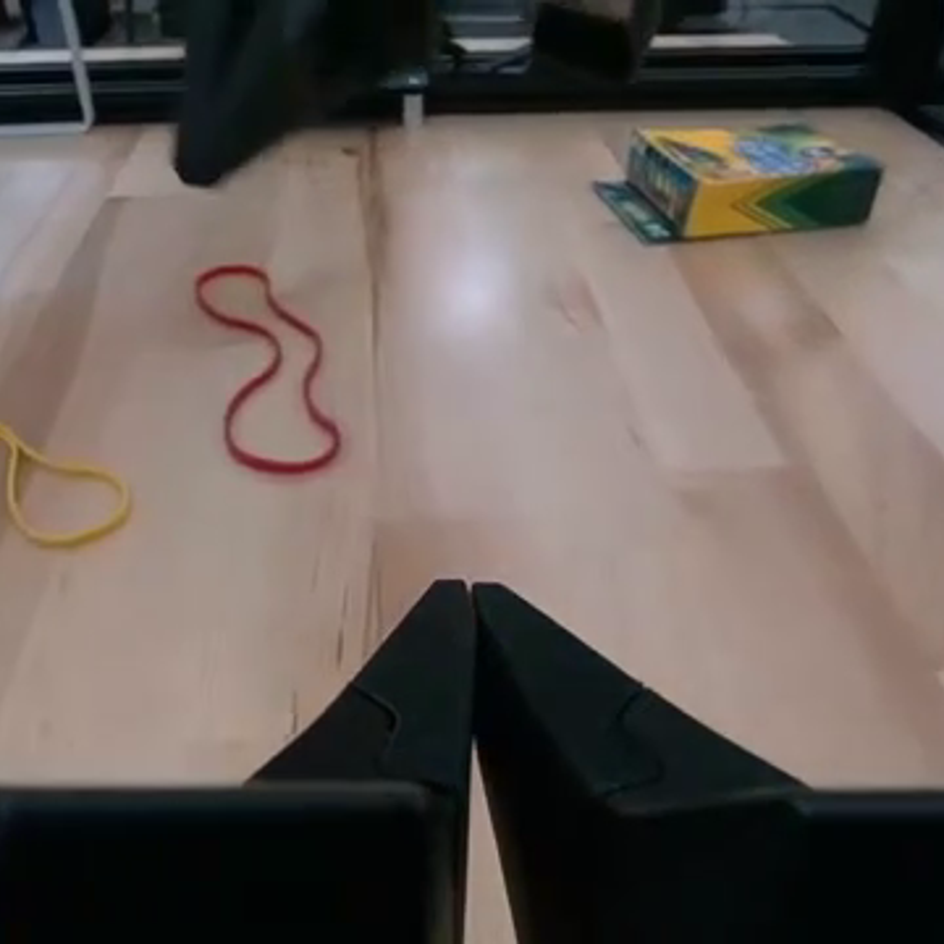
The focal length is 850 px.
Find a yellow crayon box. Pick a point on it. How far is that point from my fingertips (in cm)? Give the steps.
Where the fingertips would meet: at (473, 628), depth: about 11.0 cm
Yellow crayon box: at (769, 179), depth: about 38.9 cm
Ahead = object depth - fingertip depth = 38.9 - 11.0 = 27.9 cm
Right of the fingertips: about 16.3 cm
Down from the fingertips: about -15.7 cm
Straight-line distance = sqrt(ahead^2 + right^2 + down^2) = sqrt(27.9^2 + 16.3^2 + (-15.7)^2) = 35.9 cm
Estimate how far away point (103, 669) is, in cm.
21.6
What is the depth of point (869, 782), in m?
0.188
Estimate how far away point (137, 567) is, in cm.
24.3
